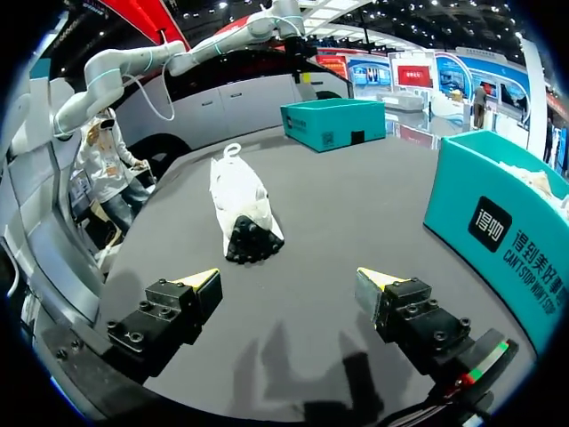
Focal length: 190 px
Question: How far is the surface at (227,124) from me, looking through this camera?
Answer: around 2.45 m

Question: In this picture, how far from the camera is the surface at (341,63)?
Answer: around 4.74 m

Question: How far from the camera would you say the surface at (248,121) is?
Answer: around 2.54 m

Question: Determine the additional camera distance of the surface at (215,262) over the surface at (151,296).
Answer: around 0.20 m

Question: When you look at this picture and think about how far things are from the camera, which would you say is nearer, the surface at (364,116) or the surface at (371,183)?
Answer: the surface at (371,183)

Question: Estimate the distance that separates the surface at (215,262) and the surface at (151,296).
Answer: around 0.21 m

